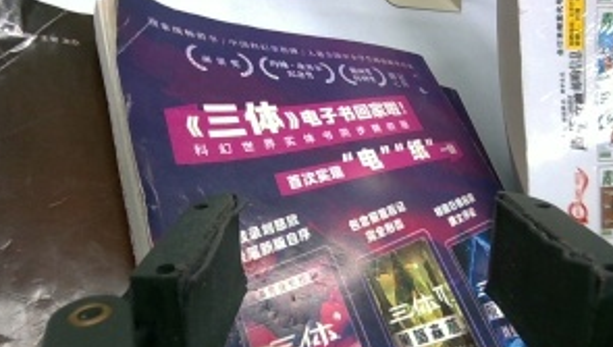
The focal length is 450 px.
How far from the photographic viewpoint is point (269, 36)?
0.730ft

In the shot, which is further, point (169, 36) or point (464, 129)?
point (464, 129)

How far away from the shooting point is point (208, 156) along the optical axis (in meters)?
0.164

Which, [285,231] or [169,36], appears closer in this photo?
[285,231]

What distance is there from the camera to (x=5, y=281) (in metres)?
0.131

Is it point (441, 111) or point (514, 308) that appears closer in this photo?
point (514, 308)

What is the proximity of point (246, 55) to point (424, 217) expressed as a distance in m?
0.107

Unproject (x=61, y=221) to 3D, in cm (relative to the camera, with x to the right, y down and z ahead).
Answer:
(-7.9, 1.6, 14.8)

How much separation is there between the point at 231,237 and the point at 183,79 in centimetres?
10.7

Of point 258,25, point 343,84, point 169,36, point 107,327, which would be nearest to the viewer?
point 107,327

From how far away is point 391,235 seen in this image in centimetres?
17.8

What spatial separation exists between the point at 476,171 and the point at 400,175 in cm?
5.3

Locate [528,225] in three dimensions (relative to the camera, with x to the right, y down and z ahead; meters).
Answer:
(0.044, 0.010, 0.086)

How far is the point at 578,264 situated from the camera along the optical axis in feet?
0.234

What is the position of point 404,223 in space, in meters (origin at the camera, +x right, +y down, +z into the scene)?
(0.041, 0.021, 0.185)

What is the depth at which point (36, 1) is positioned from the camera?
0.637 feet

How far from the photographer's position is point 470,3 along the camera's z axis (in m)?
0.411

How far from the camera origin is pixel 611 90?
222mm

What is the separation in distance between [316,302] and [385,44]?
20.9 cm

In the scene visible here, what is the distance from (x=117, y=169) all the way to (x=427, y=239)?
0.123m

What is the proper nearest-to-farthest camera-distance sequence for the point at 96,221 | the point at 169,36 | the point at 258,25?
the point at 96,221, the point at 169,36, the point at 258,25

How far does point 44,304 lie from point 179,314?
0.088 meters

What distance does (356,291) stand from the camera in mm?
157
